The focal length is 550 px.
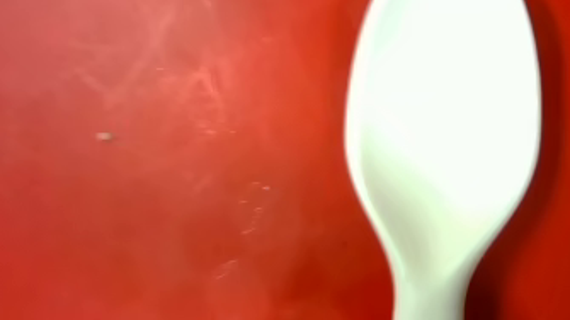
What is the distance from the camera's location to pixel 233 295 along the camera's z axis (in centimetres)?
12.3

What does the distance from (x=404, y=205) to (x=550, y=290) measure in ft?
0.11

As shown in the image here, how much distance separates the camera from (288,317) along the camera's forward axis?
11.9 centimetres

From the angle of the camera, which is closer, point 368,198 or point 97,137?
point 368,198

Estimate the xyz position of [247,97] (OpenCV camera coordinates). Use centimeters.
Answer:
(-0.7, -1.3, 12.1)

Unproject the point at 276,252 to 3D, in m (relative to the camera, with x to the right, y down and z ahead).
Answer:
(-0.001, 0.020, 0.120)

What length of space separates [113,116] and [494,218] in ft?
0.28

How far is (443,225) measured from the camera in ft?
0.32

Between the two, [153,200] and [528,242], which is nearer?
[528,242]

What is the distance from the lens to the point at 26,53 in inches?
5.46

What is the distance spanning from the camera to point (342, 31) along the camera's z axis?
4.46 inches

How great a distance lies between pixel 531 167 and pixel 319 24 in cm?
5.2

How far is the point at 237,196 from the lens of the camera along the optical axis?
0.12 meters

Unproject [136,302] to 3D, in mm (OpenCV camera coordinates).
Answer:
(-33, 33, 131)

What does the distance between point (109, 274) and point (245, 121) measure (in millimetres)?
48

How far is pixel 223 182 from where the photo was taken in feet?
0.41

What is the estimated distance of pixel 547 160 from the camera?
3.94 inches

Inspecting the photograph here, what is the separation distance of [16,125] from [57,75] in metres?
0.02

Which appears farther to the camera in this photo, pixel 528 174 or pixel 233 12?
pixel 233 12

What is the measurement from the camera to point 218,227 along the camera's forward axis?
124 mm

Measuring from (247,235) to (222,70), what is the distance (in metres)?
0.04
